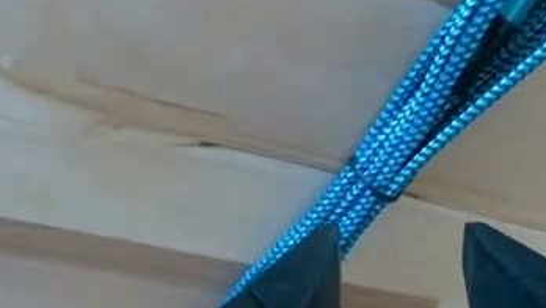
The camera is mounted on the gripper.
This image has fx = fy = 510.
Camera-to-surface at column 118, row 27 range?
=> 13.2 centimetres.
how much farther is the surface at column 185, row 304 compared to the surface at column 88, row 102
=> 3.8 centimetres.
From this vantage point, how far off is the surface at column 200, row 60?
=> 13.7 centimetres.
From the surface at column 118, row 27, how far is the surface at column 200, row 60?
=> 2.1 centimetres.
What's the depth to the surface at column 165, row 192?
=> 15.7 centimetres.
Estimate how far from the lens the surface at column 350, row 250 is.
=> 17.3 centimetres.
